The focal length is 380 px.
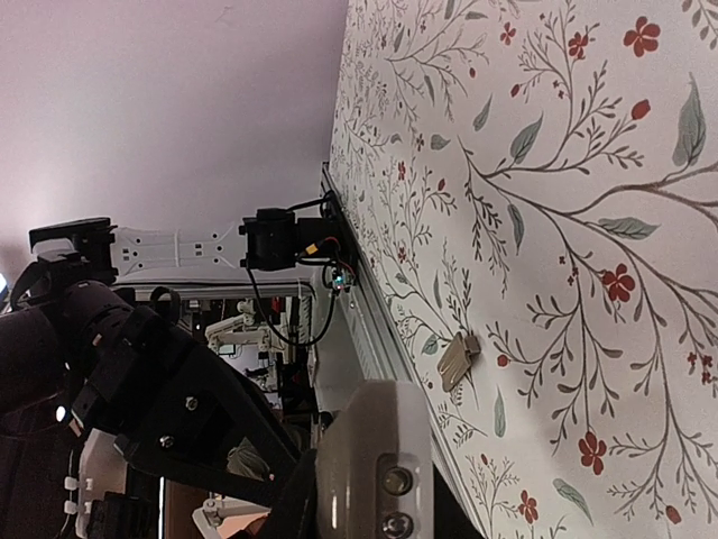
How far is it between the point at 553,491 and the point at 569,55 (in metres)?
0.206

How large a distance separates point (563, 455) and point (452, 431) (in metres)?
0.115

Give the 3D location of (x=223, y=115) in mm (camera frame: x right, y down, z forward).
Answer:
(-251, -281, 636)

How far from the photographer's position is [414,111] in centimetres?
30.8

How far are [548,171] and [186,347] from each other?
18.4 centimetres

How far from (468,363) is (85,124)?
75.6 centimetres

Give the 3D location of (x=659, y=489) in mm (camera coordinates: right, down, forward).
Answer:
(110, 81, 95)

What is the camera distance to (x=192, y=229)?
482 millimetres

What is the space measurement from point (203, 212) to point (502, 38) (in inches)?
27.08

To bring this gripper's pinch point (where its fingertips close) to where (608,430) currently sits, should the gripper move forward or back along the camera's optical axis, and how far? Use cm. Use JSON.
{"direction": "forward", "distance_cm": 3.1}

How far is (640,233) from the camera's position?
0.114 meters

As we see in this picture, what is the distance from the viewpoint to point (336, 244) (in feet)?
1.817

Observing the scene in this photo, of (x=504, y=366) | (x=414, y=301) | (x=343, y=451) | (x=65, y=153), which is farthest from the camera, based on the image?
(x=65, y=153)

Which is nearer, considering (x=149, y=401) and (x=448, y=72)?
(x=149, y=401)

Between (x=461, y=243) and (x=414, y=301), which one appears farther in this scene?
(x=414, y=301)

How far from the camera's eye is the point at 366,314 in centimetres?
47.3

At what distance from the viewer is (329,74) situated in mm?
635

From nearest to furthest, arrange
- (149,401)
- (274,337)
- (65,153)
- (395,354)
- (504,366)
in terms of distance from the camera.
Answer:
(149,401), (504,366), (395,354), (65,153), (274,337)

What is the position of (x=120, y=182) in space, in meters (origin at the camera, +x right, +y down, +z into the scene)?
(-0.481, -0.171, 0.652)

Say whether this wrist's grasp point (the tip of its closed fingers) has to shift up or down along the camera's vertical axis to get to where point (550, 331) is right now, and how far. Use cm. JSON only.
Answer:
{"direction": "up", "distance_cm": 2.3}

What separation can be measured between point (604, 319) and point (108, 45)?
0.775 metres

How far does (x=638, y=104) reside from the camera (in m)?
0.107

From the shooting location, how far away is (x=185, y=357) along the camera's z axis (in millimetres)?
155

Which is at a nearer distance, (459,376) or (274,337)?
(459,376)

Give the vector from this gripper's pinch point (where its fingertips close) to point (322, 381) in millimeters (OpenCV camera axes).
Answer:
(-87, 200, 739)

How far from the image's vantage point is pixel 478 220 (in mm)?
225

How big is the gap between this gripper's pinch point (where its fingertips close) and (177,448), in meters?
0.100
